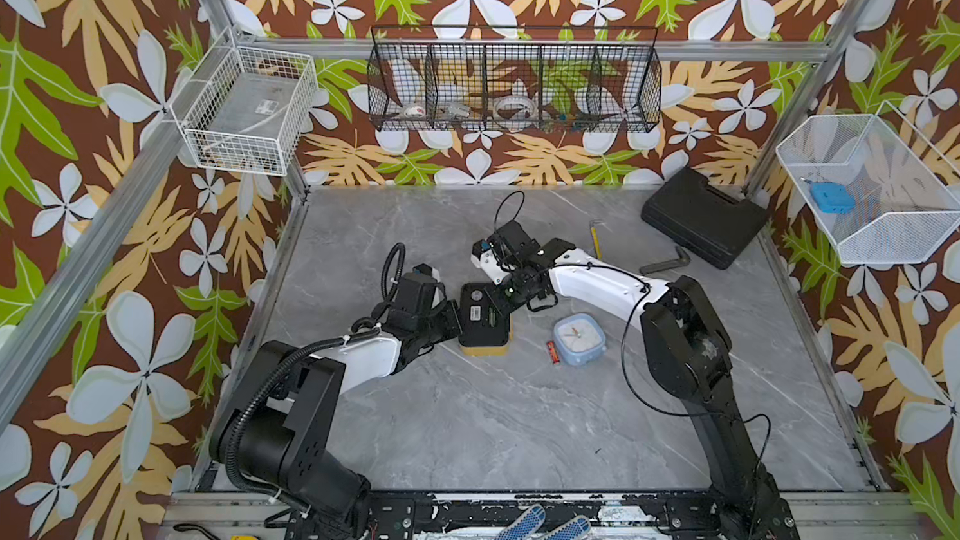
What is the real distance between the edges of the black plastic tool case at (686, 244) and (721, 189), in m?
0.19
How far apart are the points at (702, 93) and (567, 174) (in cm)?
36.8
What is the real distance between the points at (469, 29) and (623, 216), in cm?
57.3
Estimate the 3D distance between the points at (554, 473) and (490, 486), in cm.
11.2
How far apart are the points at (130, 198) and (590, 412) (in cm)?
80.7
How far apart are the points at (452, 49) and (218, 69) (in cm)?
42.9
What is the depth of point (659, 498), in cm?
78.7
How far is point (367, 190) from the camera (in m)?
1.25
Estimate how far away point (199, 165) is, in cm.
79.9
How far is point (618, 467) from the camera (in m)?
0.82
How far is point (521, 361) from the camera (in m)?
0.94
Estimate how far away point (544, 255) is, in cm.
74.2
